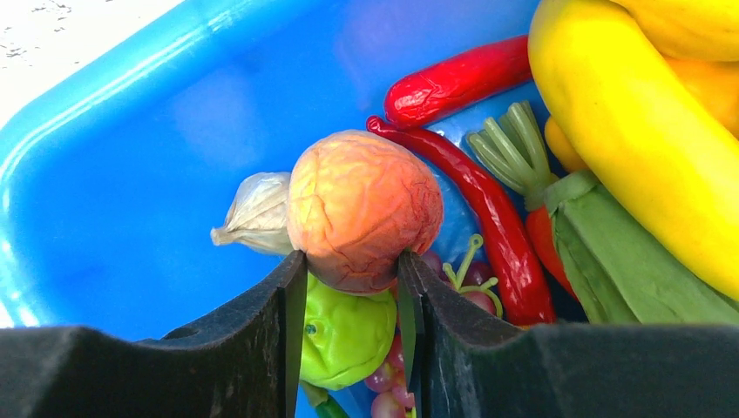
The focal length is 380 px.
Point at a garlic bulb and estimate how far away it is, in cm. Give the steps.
Location: (257, 213)
Edge pixels: (251, 176), (251, 248)
Apparent size = 248 - 176 = 72 px
Real size ≈ 3.7 cm
Depth = focal length × real size / apparent size = 380 × 3.7 / 72 = 19.5 cm
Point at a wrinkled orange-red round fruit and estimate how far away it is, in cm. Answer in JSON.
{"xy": [361, 209], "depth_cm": 12.9}
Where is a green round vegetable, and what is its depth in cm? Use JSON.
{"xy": [348, 335], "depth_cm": 16.6}
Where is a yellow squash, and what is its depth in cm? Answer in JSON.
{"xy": [628, 131], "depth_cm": 12.2}
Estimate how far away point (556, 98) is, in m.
0.14
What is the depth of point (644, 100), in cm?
11.8
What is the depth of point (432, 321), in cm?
8.2
